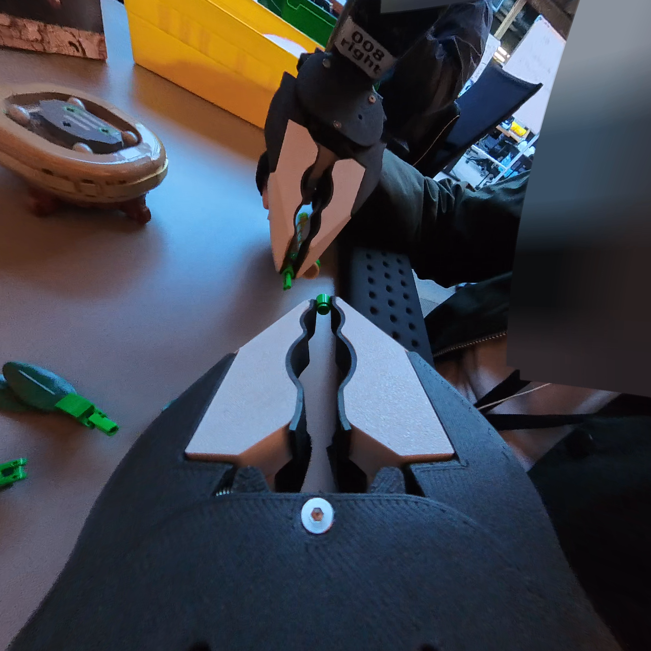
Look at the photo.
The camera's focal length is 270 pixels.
What is the distance between the camera and the spot at <556, 586>? Tell me briefly. Its depth is about 0.045 m.
Find the depth of the spot at <233, 413>. Tell me briefly. 0.074 m.
Report the depth value at the spot at <481, 392>. Tell me briefly. Somewhere near 0.287 m.
Report the depth value at the spot at <445, 344>. Tell me briefly. Estimated at 0.338 m.
I'd like the distance from the camera to the spot at <406, 83>. Tell me briefly. Approximately 0.775 m.
